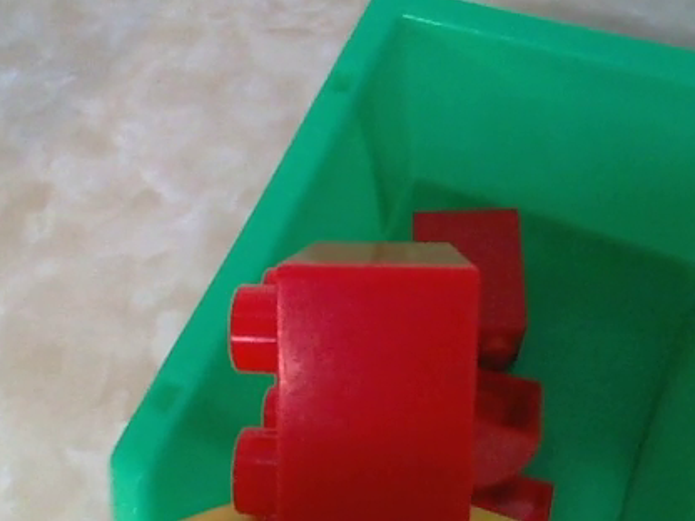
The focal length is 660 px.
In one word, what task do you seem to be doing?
Sorting
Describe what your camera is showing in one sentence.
A red toy block with round studs is held close to the camera above a green container with more red pieces inside, resting on a pale mottled surface.
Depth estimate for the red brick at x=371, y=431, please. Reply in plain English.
The distance from the camera to the red brick at x=371, y=431 comes out to 6.1 cm.
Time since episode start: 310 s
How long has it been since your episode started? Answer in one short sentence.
It has been 310 seconds since the episode started.
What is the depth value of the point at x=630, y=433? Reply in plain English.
Seen from the camera, the point at x=630, y=433 lies at a depth of 19.4 cm.
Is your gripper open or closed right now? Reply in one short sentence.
My gripper seems to be closed around something.
